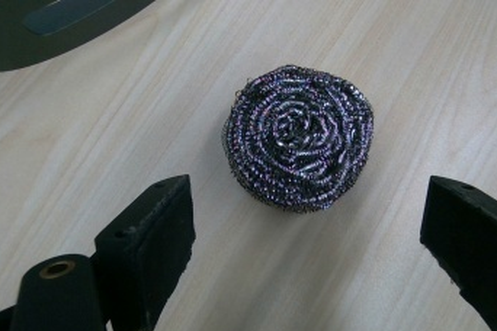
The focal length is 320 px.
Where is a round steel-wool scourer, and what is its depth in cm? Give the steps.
Position in the image: (298, 128)
Edge pixels: (229, 116), (366, 161)
Size in the image = sqrt((366 - 229)^2 + (161 - 116)^2) = 144 px
Physical size ≈ 5.4 cm
Depth = focal length * physical size / size in the image = 320 * 5.4 / 144 = 12.0 cm
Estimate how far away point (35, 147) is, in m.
0.149
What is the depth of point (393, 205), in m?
0.149
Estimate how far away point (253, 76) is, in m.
0.160
